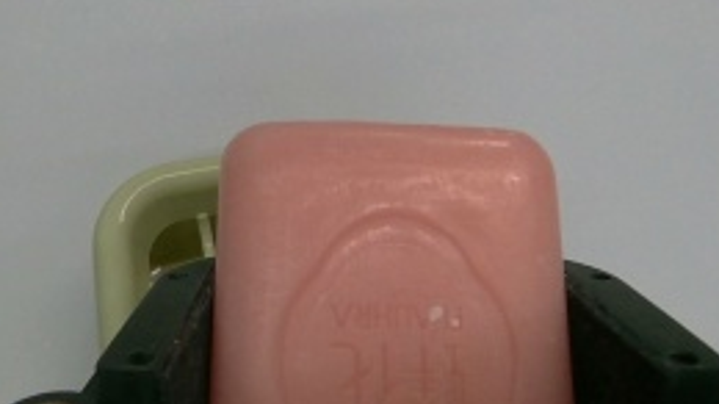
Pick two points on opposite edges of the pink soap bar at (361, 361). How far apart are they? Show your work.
Real size ≈ 4.5 cm
Edge pixels: (214, 361), (568, 361)
Apparent size = 568 - 214 = 354 px
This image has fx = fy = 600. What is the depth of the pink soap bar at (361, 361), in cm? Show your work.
Depth = focal length · real size / apparent size = 600 · 4.5 / 354 = 7.6 cm
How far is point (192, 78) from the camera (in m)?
0.192
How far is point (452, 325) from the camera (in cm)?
7.4
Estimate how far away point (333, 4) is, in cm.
20.7
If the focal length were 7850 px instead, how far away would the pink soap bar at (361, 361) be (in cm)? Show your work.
Depth = focal length · real size / apparent size = 7850 · 4.5 / 354 = 99.8 cm
